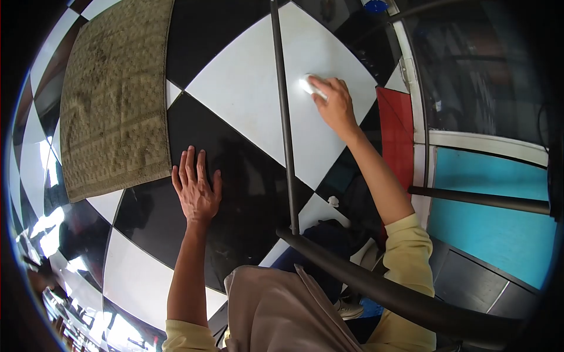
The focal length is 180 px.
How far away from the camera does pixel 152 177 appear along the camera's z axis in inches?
12.91

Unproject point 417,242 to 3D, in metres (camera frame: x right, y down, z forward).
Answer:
(0.220, 0.112, 0.226)

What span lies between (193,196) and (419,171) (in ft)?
2.402

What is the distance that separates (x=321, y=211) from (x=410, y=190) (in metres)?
0.429

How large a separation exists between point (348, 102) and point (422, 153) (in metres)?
0.428

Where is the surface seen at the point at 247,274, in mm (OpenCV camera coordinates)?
(-76, 203, 325)

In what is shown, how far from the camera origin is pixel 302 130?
16.77 inches

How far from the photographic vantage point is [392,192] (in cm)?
29.6

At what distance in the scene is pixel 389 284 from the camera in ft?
0.510

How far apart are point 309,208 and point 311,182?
0.219 feet

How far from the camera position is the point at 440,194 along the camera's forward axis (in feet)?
1.662

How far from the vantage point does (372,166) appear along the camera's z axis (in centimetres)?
31.7

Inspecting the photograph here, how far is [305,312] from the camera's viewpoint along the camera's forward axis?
0.217m

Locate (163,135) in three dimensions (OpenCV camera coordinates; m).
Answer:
(-0.262, -0.088, 0.321)

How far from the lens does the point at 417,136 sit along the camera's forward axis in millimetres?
545

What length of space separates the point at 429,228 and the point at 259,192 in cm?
77.4

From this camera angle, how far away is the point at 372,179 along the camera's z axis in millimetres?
320
